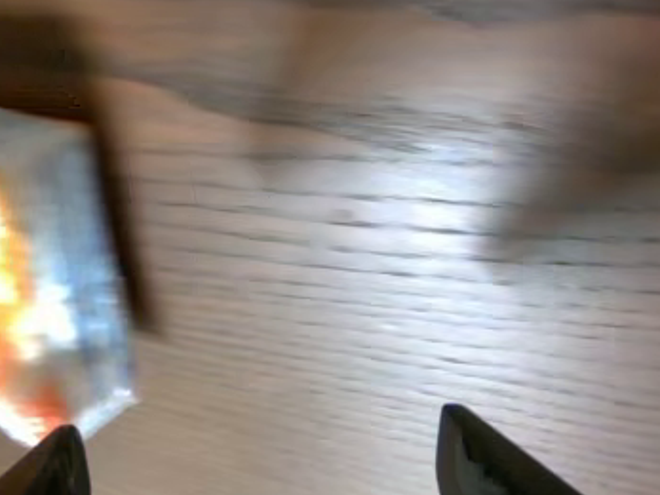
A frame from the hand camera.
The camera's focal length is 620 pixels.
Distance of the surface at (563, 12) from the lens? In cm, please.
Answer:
Roughly 8.1cm from the viewpoint.
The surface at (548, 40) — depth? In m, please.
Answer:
That's 0.083m.
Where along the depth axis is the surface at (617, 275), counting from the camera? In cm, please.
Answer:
The camera is 10.2cm from the surface at (617, 275).
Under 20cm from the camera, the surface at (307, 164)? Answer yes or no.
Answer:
Yes.
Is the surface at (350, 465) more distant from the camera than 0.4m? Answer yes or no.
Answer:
No.
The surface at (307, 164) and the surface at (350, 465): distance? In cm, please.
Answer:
Around 8.9cm.
